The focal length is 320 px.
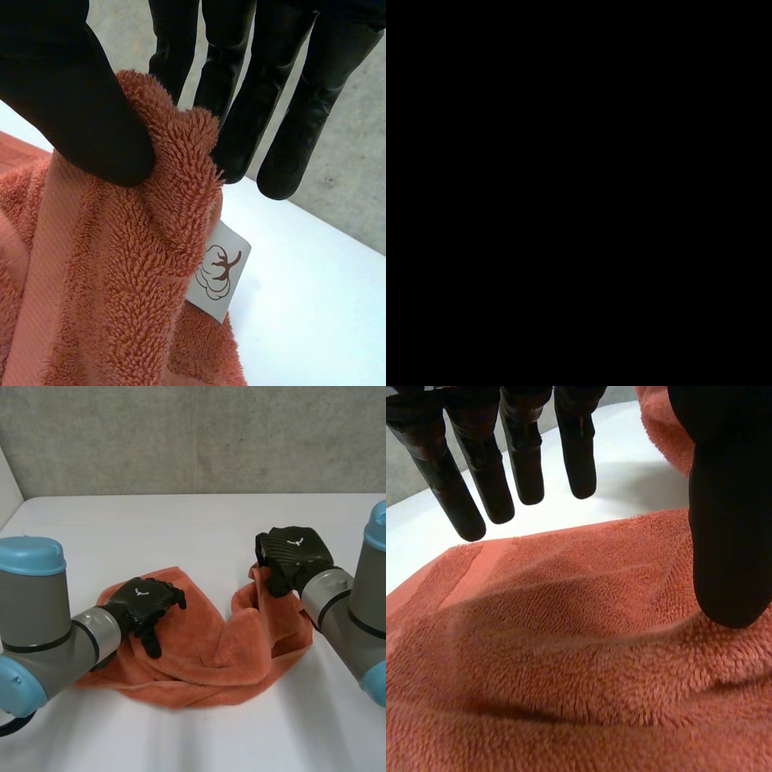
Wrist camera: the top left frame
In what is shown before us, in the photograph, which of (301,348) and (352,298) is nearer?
(301,348)

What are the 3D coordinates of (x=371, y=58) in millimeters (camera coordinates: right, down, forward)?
(306, -229, 547)

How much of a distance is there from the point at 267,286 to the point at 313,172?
0.343 meters

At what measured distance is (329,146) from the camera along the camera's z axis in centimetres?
60.6

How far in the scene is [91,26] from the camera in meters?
0.789

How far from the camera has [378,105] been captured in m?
0.557

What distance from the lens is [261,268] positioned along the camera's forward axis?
1.262 feet

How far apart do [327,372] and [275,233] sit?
0.222 metres

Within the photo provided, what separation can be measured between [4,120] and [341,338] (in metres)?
0.539

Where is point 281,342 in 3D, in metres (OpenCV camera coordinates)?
(0.082, 0.138, 0.297)

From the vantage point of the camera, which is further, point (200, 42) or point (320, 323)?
point (200, 42)

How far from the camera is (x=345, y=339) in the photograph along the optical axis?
1.088 feet

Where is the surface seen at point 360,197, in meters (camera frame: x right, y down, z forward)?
(0.312, 0.008, 0.600)

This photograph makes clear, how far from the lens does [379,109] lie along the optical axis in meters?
0.558

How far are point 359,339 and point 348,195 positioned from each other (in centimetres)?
33.0

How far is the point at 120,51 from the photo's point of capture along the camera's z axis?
0.767 m

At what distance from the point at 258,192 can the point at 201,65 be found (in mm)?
300

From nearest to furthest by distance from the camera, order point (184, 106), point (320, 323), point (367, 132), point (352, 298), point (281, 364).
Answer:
point (281, 364) < point (320, 323) < point (352, 298) < point (367, 132) < point (184, 106)

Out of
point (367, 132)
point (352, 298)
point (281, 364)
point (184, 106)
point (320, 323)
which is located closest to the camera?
point (281, 364)

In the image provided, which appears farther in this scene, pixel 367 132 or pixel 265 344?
pixel 367 132

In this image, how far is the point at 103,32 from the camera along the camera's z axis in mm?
777

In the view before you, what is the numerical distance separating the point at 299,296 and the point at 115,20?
0.732 m

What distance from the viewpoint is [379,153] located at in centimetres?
57.1
